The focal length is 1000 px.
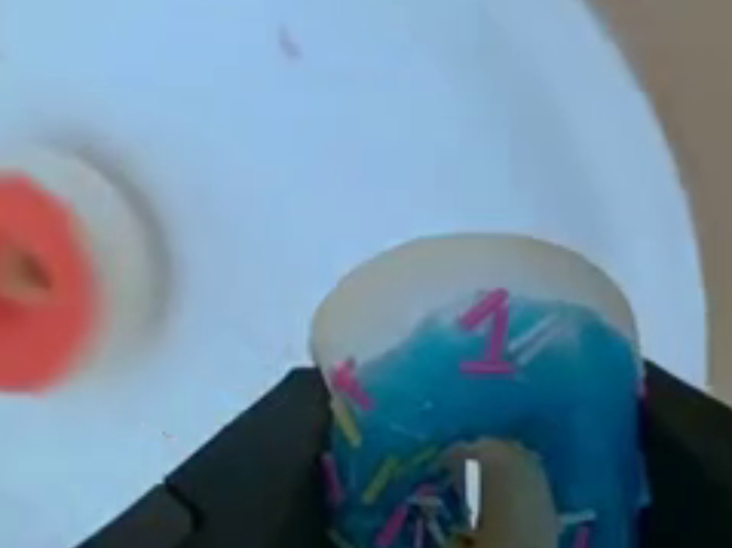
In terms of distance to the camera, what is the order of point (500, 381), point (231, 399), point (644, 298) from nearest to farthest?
point (500, 381)
point (644, 298)
point (231, 399)

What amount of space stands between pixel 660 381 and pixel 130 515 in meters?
0.054

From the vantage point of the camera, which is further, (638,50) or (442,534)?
(638,50)

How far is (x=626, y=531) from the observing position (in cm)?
9.0

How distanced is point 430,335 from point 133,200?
121 mm

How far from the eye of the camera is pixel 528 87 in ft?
0.557

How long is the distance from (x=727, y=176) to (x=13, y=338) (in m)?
0.139

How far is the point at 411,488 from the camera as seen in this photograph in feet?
0.287

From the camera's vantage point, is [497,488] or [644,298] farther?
[644,298]

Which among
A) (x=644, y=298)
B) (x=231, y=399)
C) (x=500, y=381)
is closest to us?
(x=500, y=381)

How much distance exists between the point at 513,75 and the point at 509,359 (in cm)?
9.5

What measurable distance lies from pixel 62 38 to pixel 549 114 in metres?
0.096

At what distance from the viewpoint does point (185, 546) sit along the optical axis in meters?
0.066

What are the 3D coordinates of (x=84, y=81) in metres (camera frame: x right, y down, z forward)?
(-0.056, -0.038, 0.193)

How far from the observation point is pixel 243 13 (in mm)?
183

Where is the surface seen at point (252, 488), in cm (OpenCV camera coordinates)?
(-0.9, 1.6, 7.6)

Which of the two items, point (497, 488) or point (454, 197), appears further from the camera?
point (454, 197)

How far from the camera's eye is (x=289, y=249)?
188mm

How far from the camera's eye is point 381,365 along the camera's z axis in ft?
0.286

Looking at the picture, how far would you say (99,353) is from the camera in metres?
0.197

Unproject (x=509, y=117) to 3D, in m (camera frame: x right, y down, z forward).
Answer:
(0.025, -0.028, 0.173)

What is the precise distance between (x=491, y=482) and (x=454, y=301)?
0.016 metres

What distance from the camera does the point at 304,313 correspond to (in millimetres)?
189
